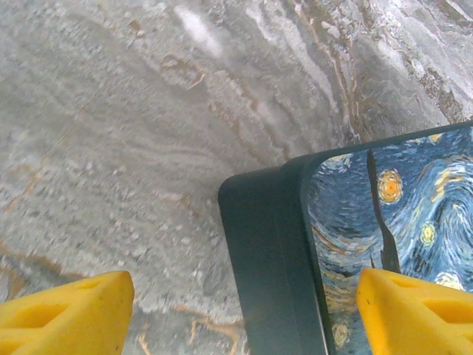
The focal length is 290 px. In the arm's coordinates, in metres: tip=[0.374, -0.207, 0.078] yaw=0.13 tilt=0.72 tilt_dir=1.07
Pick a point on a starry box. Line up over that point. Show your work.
Starry box: at (386, 203)
Spot straight below the gripper: (189, 259)
Gap right in the image ≈ 0.048 m
Gap up in the image ≈ 0.027 m
Image right, in the arm's axes = (cos(yaw), sin(yaw)) = (cos(0.13), sin(0.13)) = (0.992, 0.130)
Image up, in the arm's axes = (-sin(yaw), cos(yaw)) = (-0.130, 0.992)
Move = gap right × image right + gap up × image up = 0.048 × (0.992, 0.130) + 0.027 × (-0.130, 0.992) = (0.044, 0.033) m
New position = tip + move = (0.374, -0.207) + (0.044, 0.033) = (0.418, -0.174) m
Length of the move = √(0.044² + 0.033²) = 0.055 m
Lined up before moving (within 0.02 m)? 0.055 ≥ 0.02, so no
